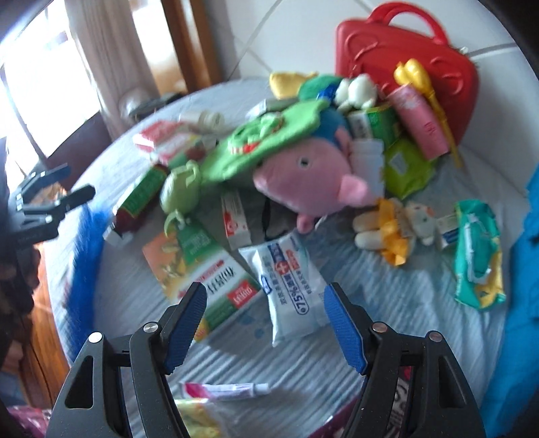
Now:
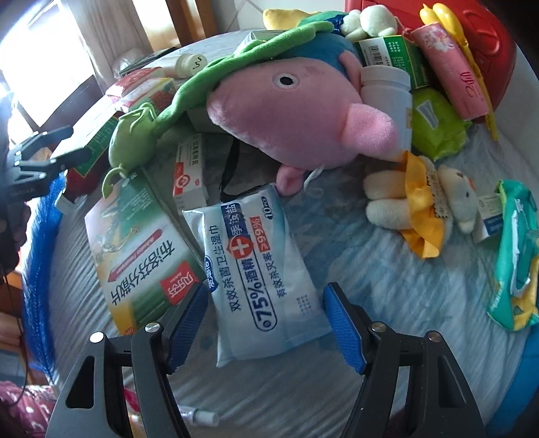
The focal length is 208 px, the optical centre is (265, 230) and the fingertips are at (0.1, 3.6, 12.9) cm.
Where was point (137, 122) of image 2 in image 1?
[193, 181]
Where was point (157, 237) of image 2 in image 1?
[220, 265]
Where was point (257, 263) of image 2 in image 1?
[293, 276]
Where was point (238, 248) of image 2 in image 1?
[281, 268]
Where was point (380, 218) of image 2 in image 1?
[364, 243]
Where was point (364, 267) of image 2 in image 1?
[357, 275]
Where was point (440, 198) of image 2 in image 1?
[405, 225]
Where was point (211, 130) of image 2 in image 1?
[243, 186]
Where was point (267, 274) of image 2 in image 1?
[299, 282]
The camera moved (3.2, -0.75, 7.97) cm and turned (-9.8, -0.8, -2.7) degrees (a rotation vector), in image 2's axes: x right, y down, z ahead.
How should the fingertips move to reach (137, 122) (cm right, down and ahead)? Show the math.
Match in image 1: (193, 181)
Lens distortion: too large to triangulate
Estimated depth ≈ 14.6 cm
Right of the camera ≈ -11.9 cm
Down from the camera ≈ -9.9 cm
From the fingertips = (right, down, depth) − fingertips = (-11.9, -9.9, 14.6) − (0.1, 3.6, 12.9) = (-12.0, -13.5, 1.7) cm
Is that point where the fingertips would close? no
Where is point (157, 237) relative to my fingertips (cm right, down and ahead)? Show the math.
Match in image 1: (220, 265)
Lens distortion: too large to triangulate
Estimated depth ≈ 13.2 cm
Right of the camera ≈ -7.6 cm
Down from the camera ≈ 0.5 cm
From the fingertips = (right, down, depth) − fingertips = (-7.6, 0.5, 13.2) − (0.1, 3.6, 12.9) = (-7.7, -3.1, 0.3) cm
Is that point where the fingertips would close? no
